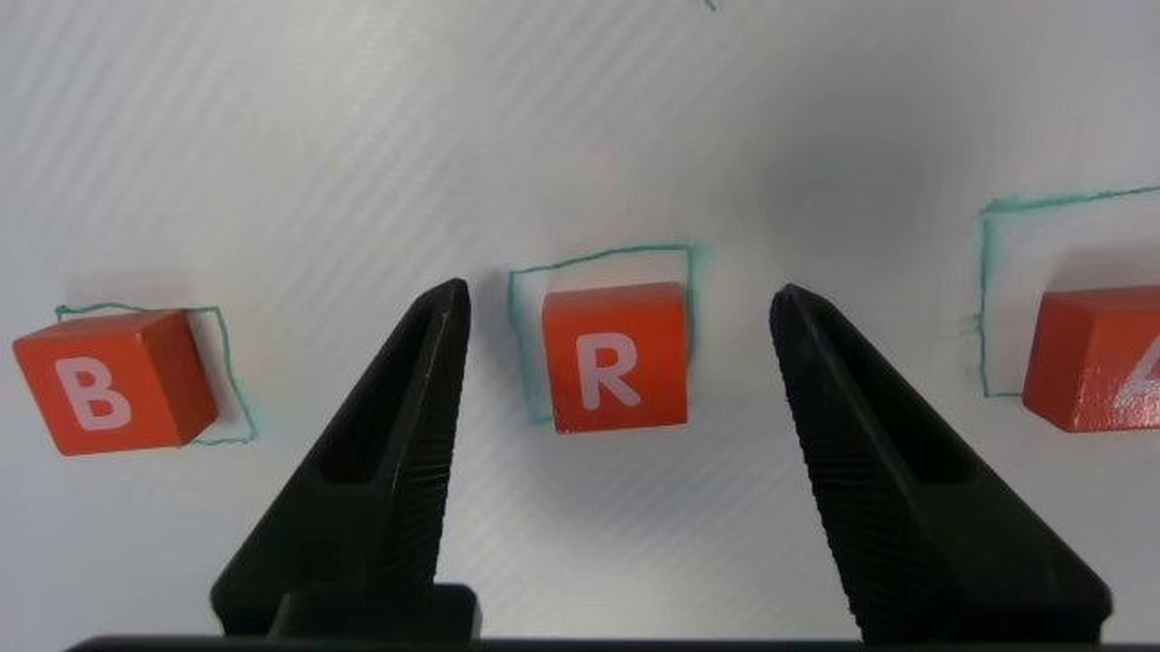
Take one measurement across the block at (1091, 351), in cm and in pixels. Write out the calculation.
Physical size ≈ 3.1 cm
Opposite edges: (1091, 290), (1091, 431)
Size in pixels = 431 − 290 = 141 px
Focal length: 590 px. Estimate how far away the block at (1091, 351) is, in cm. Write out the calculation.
Depth = focal length × physical size ÷ size in pixels = 590 × 3.1 ÷ 141 = 13.0 cm
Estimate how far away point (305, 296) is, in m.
0.137
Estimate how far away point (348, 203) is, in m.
0.129
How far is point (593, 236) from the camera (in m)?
0.131
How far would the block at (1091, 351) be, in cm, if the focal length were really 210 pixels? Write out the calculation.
Depth = focal length × physical size ÷ size in pixels = 210 × 3.1 ÷ 141 = 4.6 cm
